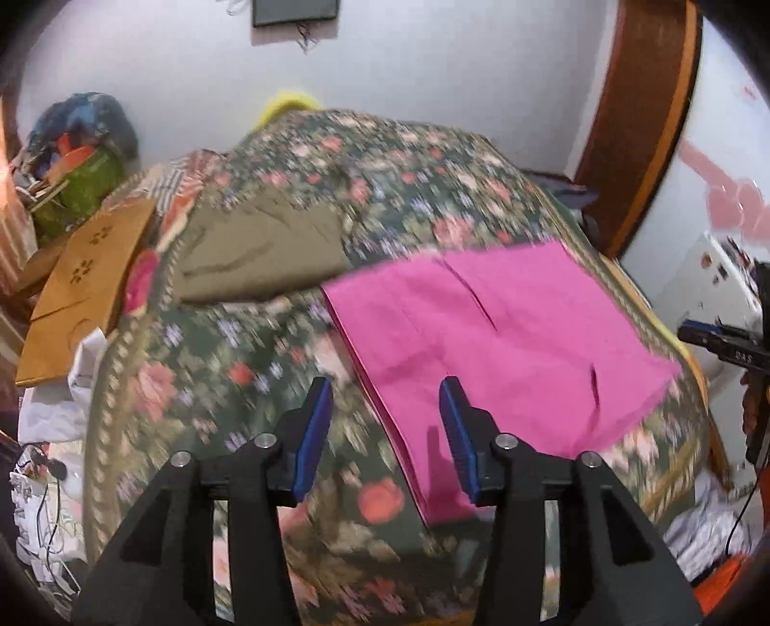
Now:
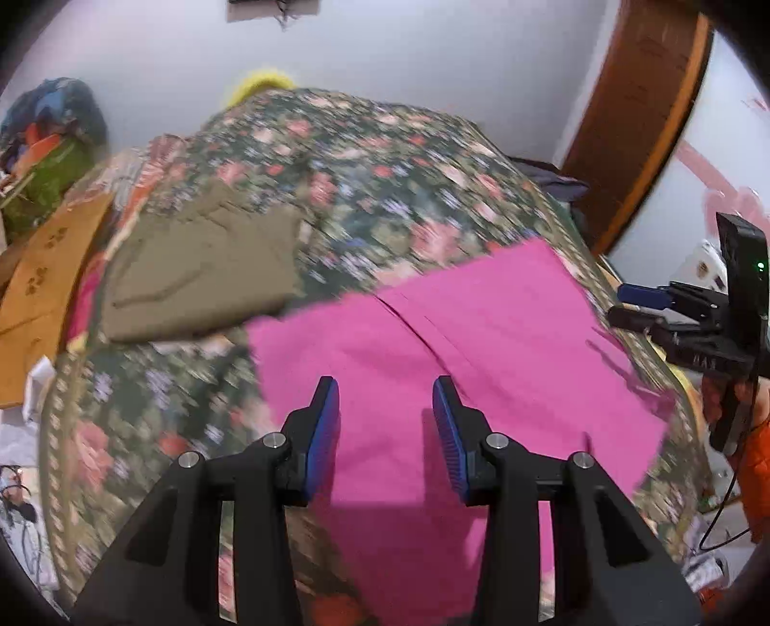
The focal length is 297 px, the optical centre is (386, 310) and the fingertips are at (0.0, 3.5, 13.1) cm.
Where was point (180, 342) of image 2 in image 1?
[245, 303]
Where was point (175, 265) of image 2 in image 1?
[239, 244]
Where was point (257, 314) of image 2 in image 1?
[313, 281]
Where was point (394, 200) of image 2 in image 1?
[419, 199]
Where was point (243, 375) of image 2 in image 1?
[304, 325]
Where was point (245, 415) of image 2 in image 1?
[306, 349]
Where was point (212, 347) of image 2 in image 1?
[274, 305]
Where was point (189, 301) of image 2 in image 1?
[252, 271]
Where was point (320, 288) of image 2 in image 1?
[364, 262]
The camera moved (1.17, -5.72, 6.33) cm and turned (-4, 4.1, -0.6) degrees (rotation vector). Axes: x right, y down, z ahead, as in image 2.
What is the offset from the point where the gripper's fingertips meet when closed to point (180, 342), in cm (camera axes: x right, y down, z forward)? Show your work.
Same point in image 1: (245, 303)
Lens distortion: too large to triangulate
Depth by eye: about 21.7 cm
Right of the camera: about -18.3 cm
Down from the camera: about 2.9 cm
From the fingertips = (right, down, depth) - fingertips = (-18.3, 2.9, 21.7) - (0.0, 3.5, 13.1) = (-18.3, -0.6, 8.6) cm
Between the fingers? no
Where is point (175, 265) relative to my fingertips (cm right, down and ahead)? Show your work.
Same point in image 1: (239, 244)
Lens distortion: large, but it has little effect on this depth
With the camera's turn undone = (239, 244) rotated by (4, -4.1, 0.6) degrees = (209, 217)
Disparity in y = 217 - 265 = -48 px
Pixels from centre = 217 - 310 = -93 px
Depth = (focal length * move down - pixels from centre * move ahead) / disparity = (297 * (-5.72) - (-93) * 6.33) / (-48) = (-1698.84 - (-588.69)) / (-48) = -1110.15 / (-48) = 23.1 cm
Right of the camera: about -20.4 cm
Down from the camera: about -4.4 cm
From the fingertips = (right, down, depth) - fingertips = (-20.4, -4.4, 23.1) - (0.0, 3.5, 13.1) = (-20.4, -7.9, 10.0) cm
Between the fingers? no
